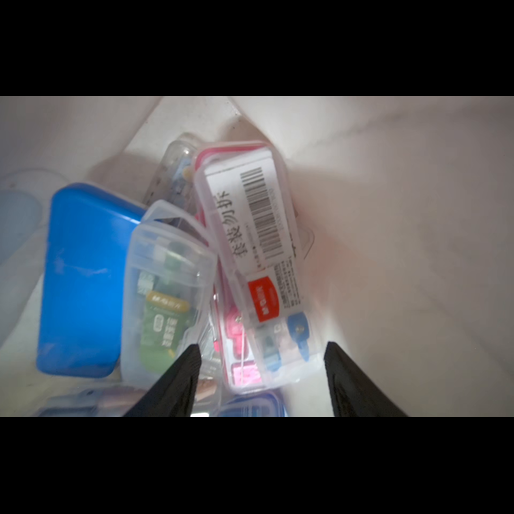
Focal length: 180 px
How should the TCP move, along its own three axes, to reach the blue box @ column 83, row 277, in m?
Left by 0.110 m, then up by 0.025 m, then forward by 0.032 m.
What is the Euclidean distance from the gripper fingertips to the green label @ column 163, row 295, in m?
Approx. 0.066 m.
